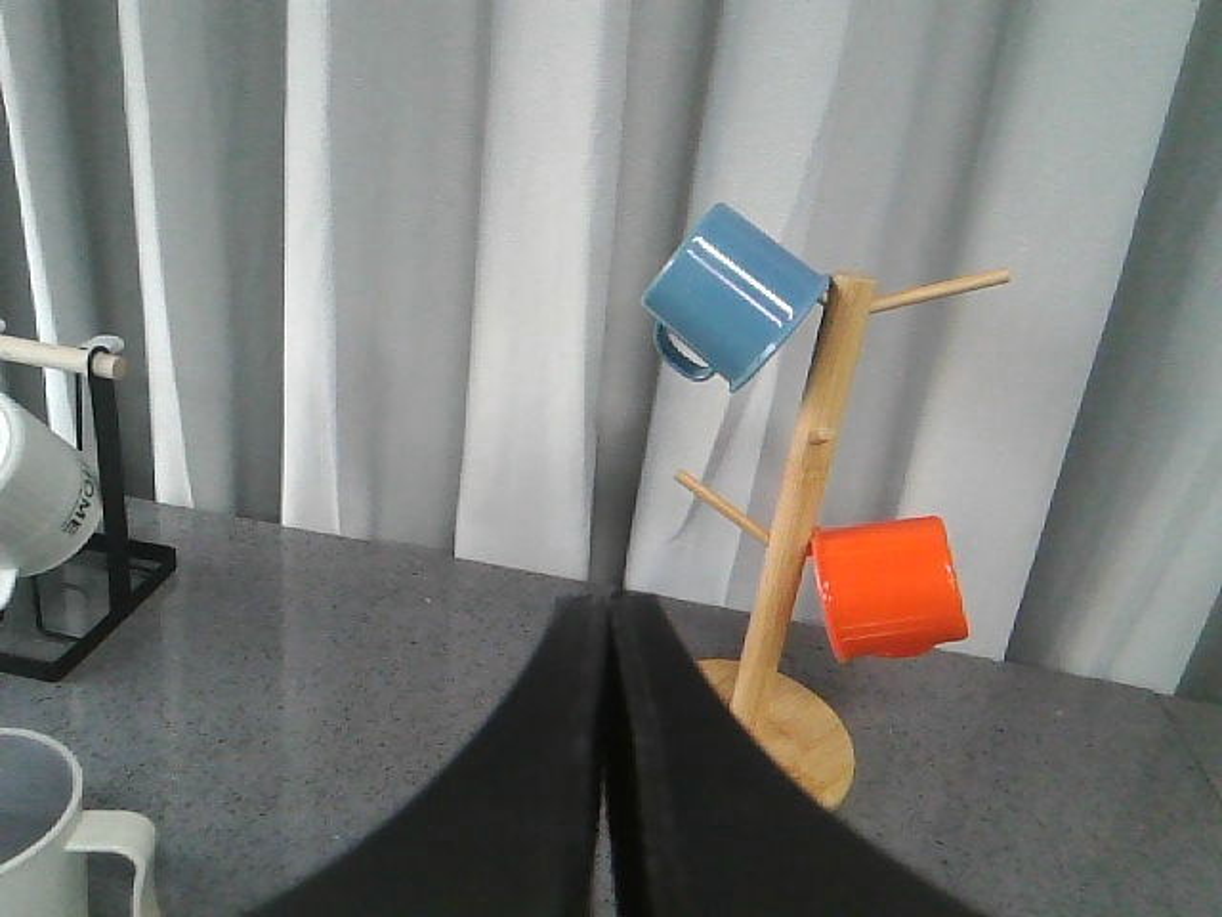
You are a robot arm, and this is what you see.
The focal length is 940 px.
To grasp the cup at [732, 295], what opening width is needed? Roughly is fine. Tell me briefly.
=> 7 cm wide.
